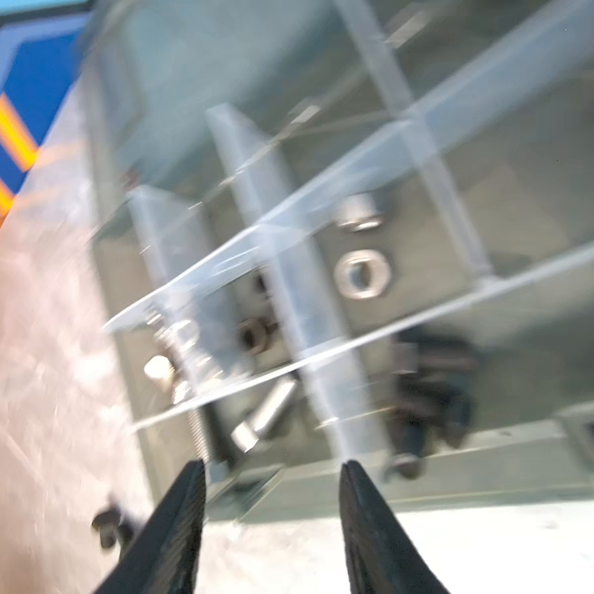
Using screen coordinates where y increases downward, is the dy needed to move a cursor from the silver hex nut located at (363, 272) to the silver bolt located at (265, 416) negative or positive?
Positive.
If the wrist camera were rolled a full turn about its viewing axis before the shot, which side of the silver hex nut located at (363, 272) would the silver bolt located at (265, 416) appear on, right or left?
Left.
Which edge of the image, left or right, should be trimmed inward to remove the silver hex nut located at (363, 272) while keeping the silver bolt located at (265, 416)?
Right.
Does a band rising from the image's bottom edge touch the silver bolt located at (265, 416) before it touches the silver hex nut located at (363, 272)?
Yes.
